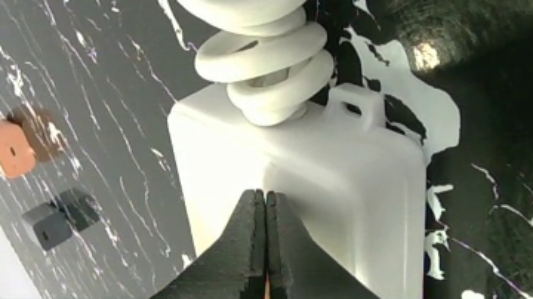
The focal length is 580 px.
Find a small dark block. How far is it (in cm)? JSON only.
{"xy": [52, 225], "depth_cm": 48.9}
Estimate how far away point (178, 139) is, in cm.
17.9
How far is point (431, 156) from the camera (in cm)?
14.7
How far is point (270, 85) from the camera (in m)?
0.145
